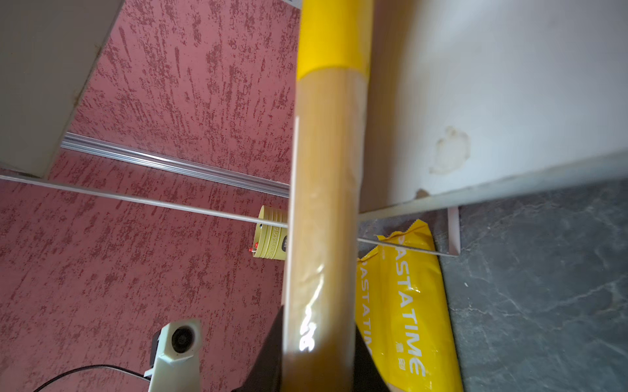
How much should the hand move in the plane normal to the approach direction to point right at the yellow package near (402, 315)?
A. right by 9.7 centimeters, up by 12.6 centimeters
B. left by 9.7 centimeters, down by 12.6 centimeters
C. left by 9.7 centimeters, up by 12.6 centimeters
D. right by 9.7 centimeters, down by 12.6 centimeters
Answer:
D
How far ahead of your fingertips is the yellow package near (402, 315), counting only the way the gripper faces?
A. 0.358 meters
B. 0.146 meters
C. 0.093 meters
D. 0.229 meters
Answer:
C
